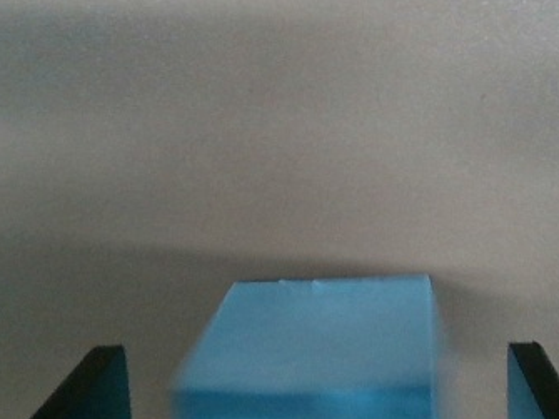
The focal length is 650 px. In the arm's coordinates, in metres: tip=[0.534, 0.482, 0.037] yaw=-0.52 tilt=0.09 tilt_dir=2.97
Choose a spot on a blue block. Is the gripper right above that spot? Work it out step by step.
Blue block: pixel (311, 413)
Going straight down, the gripper lands at: (318, 357)
Gap right in the picture: about 0.003 m
Gap up in the picture: about 0.001 m
Picture right, in the arm's axes = (cos(yaw), sin(yaw)) = (cos(-0.52), sin(-0.52)) = (0.868, -0.497)
Picture up, in the arm's axes = (-sin(yaw), cos(yaw)) = (0.497, 0.868)
Move = gap right * picture right + gap up * picture up = 0.003 * (0.868, -0.497) + 0.001 * (0.497, 0.868) = (0.003, -0.001) m
Target = tip + move = (0.534, 0.482) + (0.003, -0.001) = (0.537, 0.481) m
Length of the move = sqrt(0.003^2 + (-0.001)^2) = 0.003 m
Lined up (within 0.02 m)? 0.003 < 0.02, so yes
